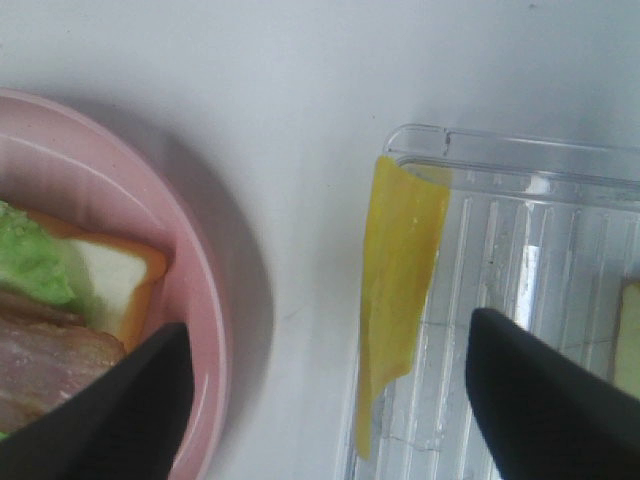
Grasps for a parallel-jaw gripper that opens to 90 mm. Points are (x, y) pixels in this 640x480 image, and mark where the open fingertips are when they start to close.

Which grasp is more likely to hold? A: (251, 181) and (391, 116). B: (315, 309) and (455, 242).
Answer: B

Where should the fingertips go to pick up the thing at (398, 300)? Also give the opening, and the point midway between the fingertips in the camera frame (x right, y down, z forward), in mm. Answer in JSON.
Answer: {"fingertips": [[326, 232], [441, 281]], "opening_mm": 42, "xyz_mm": [21, 12, 170]}

